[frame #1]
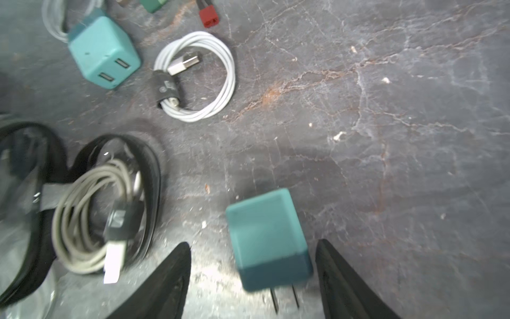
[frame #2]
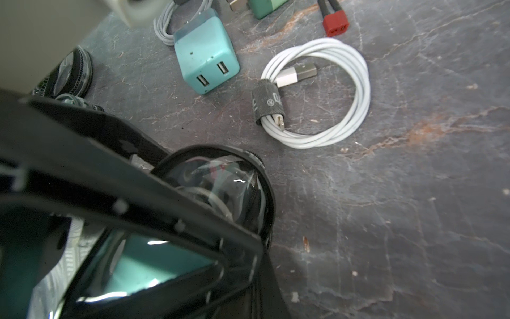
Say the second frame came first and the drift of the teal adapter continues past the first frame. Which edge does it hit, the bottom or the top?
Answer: the bottom
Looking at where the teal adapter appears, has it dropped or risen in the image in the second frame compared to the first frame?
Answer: risen
